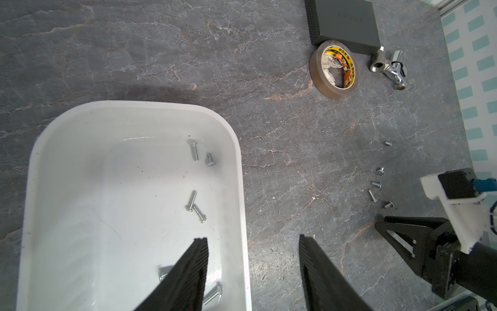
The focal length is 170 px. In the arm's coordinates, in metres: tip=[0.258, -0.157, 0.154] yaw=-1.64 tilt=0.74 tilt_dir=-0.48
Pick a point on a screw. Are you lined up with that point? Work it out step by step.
Screw: at (194, 206)
Spot straight below the gripper: (214, 215)
Error right in the picture ≈ -0.025 m
Error up in the picture ≈ 0.010 m
Picture right, in the arm's axes = (cos(yaw), sin(yaw)) = (cos(-1.64), sin(-1.64)) = (-0.069, -0.998)
Picture up, in the arm's axes = (-sin(yaw), cos(yaw)) = (0.998, -0.069)
Move = error right · picture right + error up · picture up = -0.025 · (-0.069, -0.998) + 0.010 · (0.998, -0.069) = (0.012, 0.024) m
Target = tip + move = (0.258, -0.157) + (0.012, 0.024) = (0.270, -0.133) m
Distance to move = √(0.012² + 0.024²) = 0.027 m
Lined up (within 0.02 m)? 0.027 ≥ 0.02, so no
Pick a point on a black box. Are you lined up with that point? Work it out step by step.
Black box: at (342, 21)
Spot straight below the gripper: (214, 215)
Error right in the picture ≈ 0.224 m
Error up in the picture ≈ 0.320 m
Picture right, in the arm's axes = (cos(yaw), sin(yaw)) = (cos(-1.64), sin(-1.64)) = (-0.069, -0.998)
Picture up, in the arm's axes = (-sin(yaw), cos(yaw)) = (0.998, -0.069)
Move = error right · picture right + error up · picture up = 0.224 · (-0.069, -0.998) + 0.320 · (0.998, -0.069) = (0.304, -0.246) m
Target = tip + move = (0.258, -0.157) + (0.304, -0.246) = (0.562, -0.403) m
Distance to move = √(0.304² + (-0.246)²) = 0.391 m
Lined up (within 0.02 m)? 0.391 ≥ 0.02, so no
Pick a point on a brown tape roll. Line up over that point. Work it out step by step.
Brown tape roll: at (332, 49)
Spot straight below the gripper: (214, 215)
Error right in the picture ≈ 0.204 m
Error up in the picture ≈ 0.267 m
Picture right, in the arm's axes = (cos(yaw), sin(yaw)) = (cos(-1.64), sin(-1.64)) = (-0.069, -0.998)
Picture up, in the arm's axes = (-sin(yaw), cos(yaw)) = (0.998, -0.069)
Move = error right · picture right + error up · picture up = 0.204 · (-0.069, -0.998) + 0.267 · (0.998, -0.069) = (0.252, -0.222) m
Target = tip + move = (0.258, -0.157) + (0.252, -0.222) = (0.510, -0.379) m
Distance to move = √(0.252² + (-0.222)²) = 0.336 m
Lined up before the move (within 0.02 m)? 0.336 ≥ 0.02, so no
